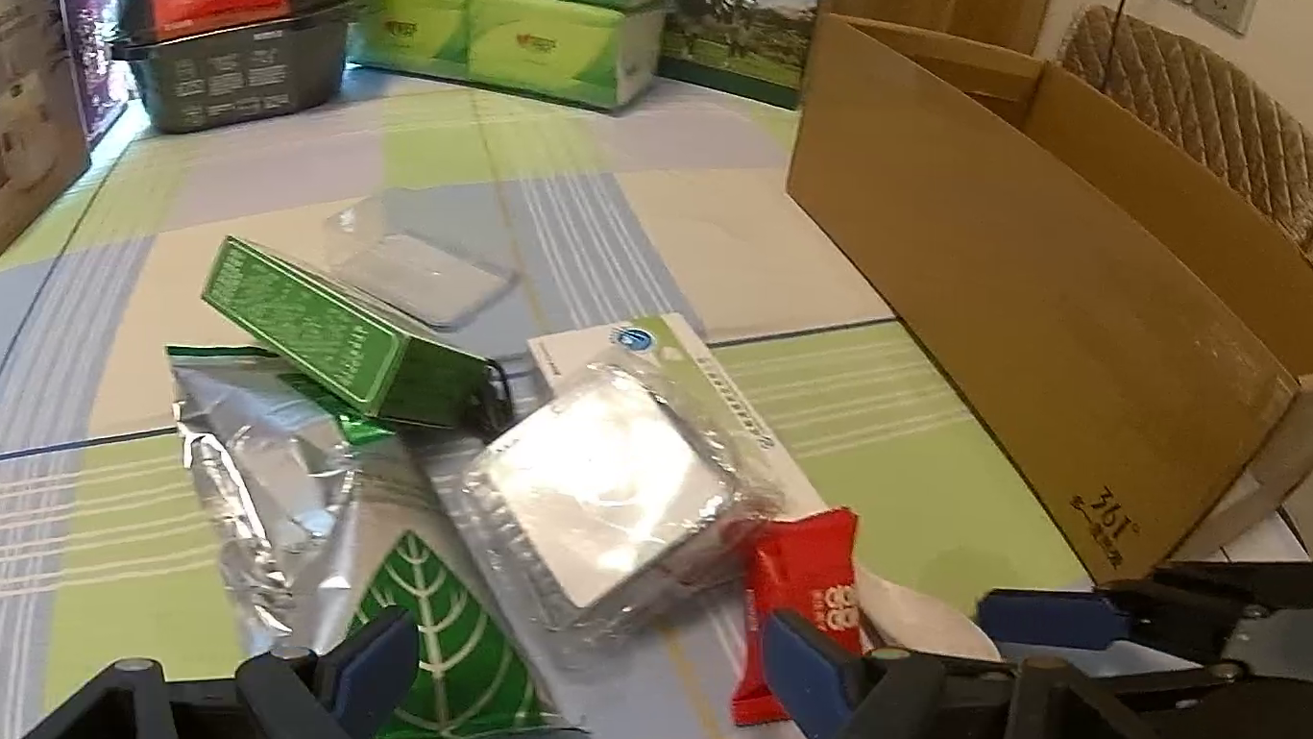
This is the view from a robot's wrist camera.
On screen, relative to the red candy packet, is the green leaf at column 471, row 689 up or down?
Down.
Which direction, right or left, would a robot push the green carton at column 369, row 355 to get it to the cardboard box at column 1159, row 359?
Right.
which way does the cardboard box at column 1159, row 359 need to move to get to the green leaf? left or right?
Left.
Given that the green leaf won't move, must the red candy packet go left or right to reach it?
Left.
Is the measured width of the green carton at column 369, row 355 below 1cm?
No.
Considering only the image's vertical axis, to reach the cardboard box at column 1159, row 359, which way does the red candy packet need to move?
Up.
